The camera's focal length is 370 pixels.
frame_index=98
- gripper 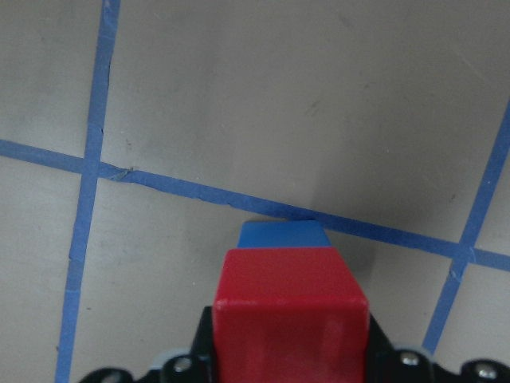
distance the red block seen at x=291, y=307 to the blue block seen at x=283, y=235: 8.3 cm.
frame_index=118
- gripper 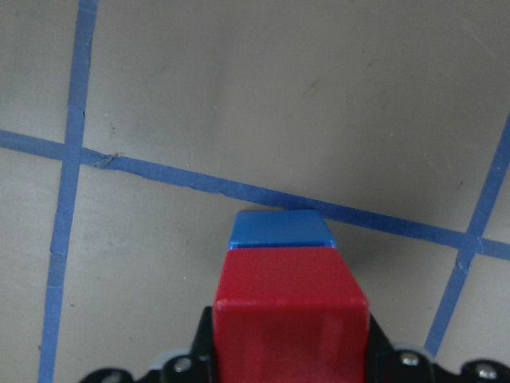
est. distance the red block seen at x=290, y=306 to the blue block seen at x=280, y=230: 5.9 cm.
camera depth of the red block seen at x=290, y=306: 12.4 cm.
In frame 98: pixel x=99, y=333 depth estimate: 24.9 cm.
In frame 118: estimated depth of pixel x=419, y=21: 19.2 cm.
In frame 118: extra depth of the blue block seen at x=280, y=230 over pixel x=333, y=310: 5.5 cm.
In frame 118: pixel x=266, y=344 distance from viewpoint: 12.6 cm.
